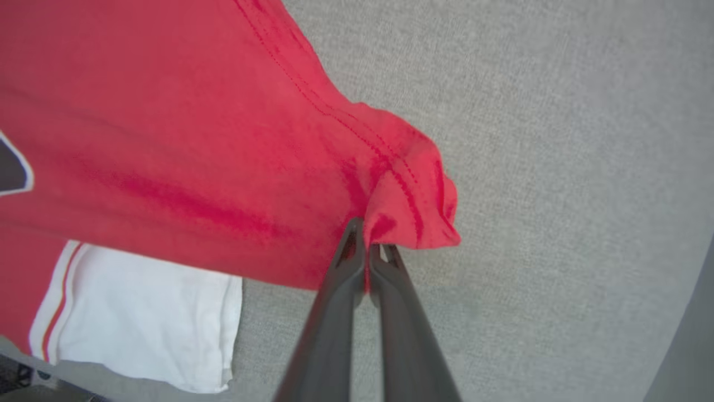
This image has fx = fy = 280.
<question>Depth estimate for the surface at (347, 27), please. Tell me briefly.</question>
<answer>The distance between the lens and the surface at (347, 27) is 5.9 inches.</answer>
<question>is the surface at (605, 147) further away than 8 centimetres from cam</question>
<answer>yes</answer>
